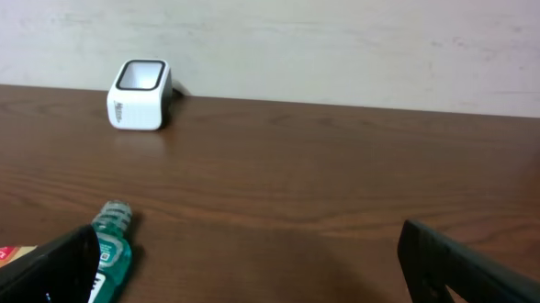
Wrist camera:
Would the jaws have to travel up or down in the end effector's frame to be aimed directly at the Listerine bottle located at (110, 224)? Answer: down
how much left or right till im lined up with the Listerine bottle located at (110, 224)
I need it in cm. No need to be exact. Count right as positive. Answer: -13
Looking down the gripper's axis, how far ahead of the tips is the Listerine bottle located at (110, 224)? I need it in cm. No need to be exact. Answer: 15
